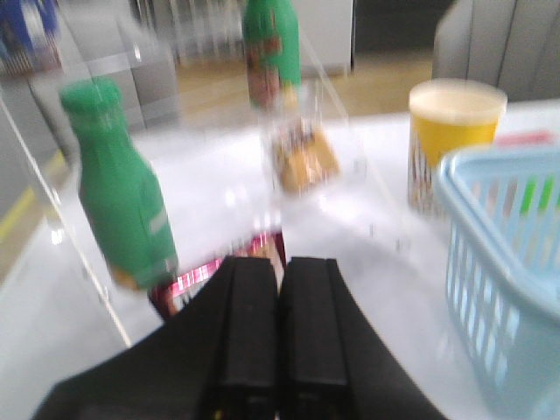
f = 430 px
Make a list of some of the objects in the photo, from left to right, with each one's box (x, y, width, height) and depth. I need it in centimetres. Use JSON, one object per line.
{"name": "green bottle", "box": [60, 78, 118, 211], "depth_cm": 34.6}
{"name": "green bottle", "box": [242, 0, 59, 108], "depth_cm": 46.8}
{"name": "brown snack package", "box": [274, 123, 66, 70], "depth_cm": 50.8}
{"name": "yellow cup", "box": [409, 79, 98, 135], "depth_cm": 53.3}
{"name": "light blue plastic basket", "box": [434, 147, 126, 272], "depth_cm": 29.5}

